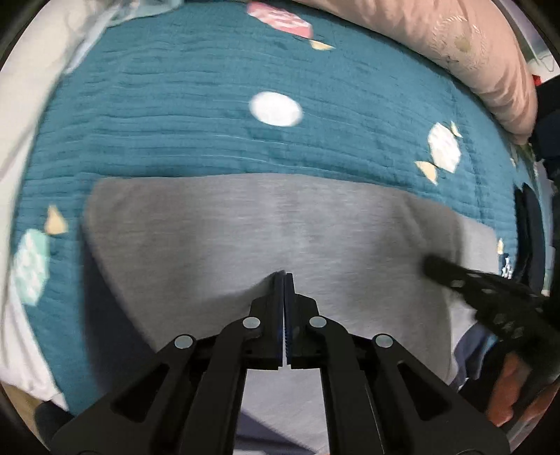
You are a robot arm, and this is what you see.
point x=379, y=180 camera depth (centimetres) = 18.4
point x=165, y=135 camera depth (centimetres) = 14.4
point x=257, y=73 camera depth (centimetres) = 16.7
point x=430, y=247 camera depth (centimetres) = 16.2
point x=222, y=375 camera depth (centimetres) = 5.2
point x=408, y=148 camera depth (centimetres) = 19.9
